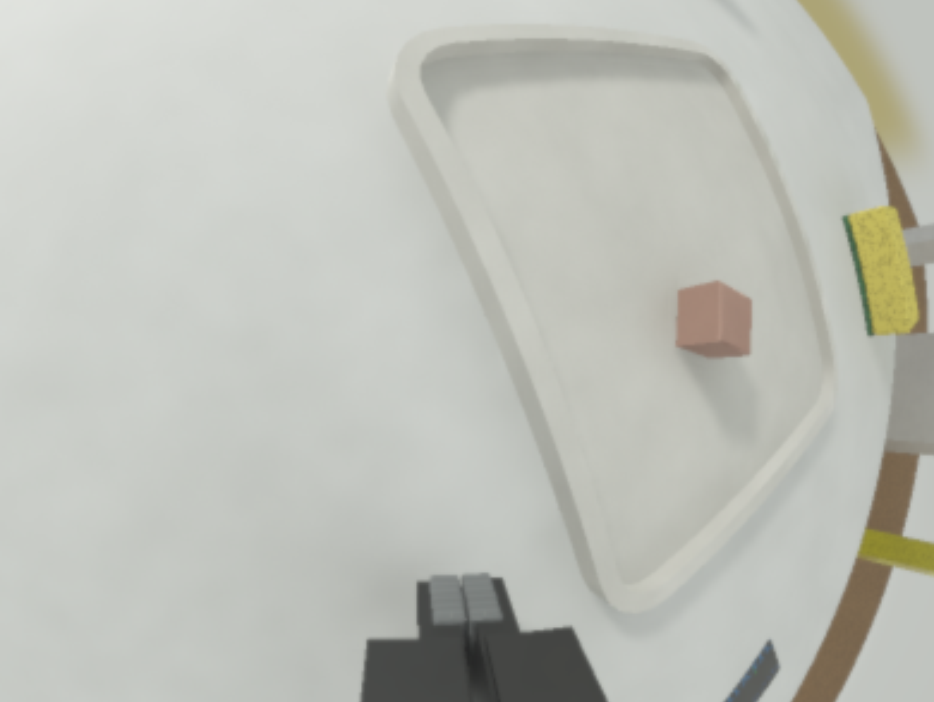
[request] What's the approach-axis offset to the block at x=714, y=322 from the fingertips? A rough figure will do. Answer in a sentence.
[reply] The axial distance from the jaws to the block at x=714, y=322 is 1 inch.
[request] Which direction along each gripper axis, and how far, to get the fingertips on the card? A rough figure will do. Answer in a sentence.
[reply] The end effector reaches the card with its fingertips after moving 8 inches to the right, 5 inches down and 1 inch forward.
[request] Fingertips to the sponge at x=882, y=271, what's the distance? A rough figure will do. Answer in a sentence.
[reply] From the end effector fingertips to the sponge at x=882, y=271 it is 15 inches.
[request] The surface at x=511, y=233: offset from the fingertips, in the hand frame? A rough figure will do. Answer in a sentence.
[reply] The fingertips will meet the surface at x=511, y=233 after a gripper-frame move of 1 inch to the right, 4 inches up and 1 inch forward.
[request] Lateral offset direction of the tray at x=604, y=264 relative to the TCP: left or right? Answer in a sentence.
[reply] To grasp the tray, the jaws have to slide right.
[request] distance left right from fingers to the block at x=714, y=322? A rough figure will do. Answer in a sentence.
[reply] The left/right displacement of the block at x=714, y=322 relative to the tool tip is 4 inches to the right.
[request] Along the line the hand is pointing, how far ahead of the fingertips does the surface at x=762, y=391 lie? A rough figure will do. Answer in a sentence.
[reply] Measured along the approach axis, the fingertips are short of the surface at x=762, y=391 by 2 inches.
